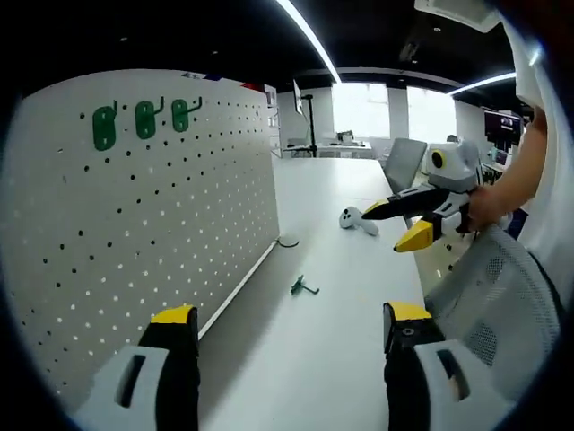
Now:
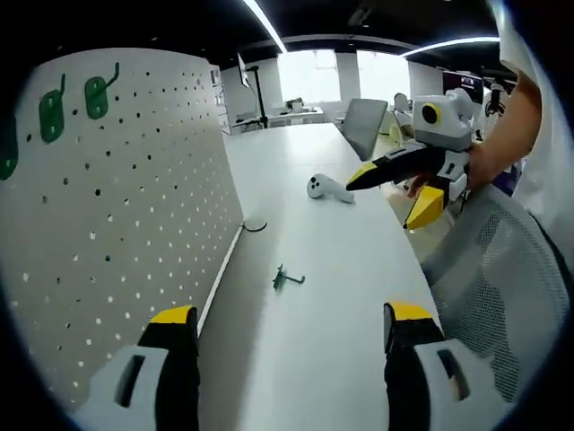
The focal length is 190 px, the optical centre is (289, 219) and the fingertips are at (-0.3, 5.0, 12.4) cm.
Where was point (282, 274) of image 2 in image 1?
[300, 283]
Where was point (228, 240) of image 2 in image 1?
[258, 252]
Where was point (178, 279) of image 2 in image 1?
[205, 275]
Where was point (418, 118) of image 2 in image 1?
[429, 163]
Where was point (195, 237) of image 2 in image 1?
[228, 245]
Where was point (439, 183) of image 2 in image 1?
[433, 218]
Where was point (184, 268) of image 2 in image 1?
[213, 268]
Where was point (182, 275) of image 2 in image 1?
[210, 273]
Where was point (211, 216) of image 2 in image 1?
[246, 230]
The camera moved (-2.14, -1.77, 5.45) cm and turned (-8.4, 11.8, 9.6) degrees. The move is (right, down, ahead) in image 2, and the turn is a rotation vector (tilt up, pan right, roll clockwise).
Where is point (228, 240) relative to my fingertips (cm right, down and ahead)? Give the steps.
Same point in image 1: (258, 252)
Lens distortion: small
Corrected for the turn = (258, 252) rotated by (8.4, -11.8, -9.6) degrees = (221, 233)
Shift in x = 221 − 228 = -7 px, too small to triangulate
Depth by eye ≈ 35.6 cm
Right of the camera ≈ -12.0 cm
Down from the camera ≈ 4.0 cm
Offset = (right, down, depth) − fingertips = (-12.0, 4.0, 35.6) − (-0.3, 5.0, 12.4) = (-11.7, -1.0, 23.2) cm
Between the fingers? no
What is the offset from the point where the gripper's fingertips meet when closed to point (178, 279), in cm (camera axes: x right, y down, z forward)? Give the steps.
Same point in image 1: (205, 275)
Lens distortion: too large to triangulate
Depth by eye ≈ 20.4 cm
Right of the camera ≈ -14.3 cm
Down from the camera ≈ 7.7 cm
Offset = (right, down, depth) − fingertips = (-14.3, 7.7, 20.4) − (-0.3, 5.0, 12.4) = (-14.0, 2.7, 8.0) cm
Between the fingers? no
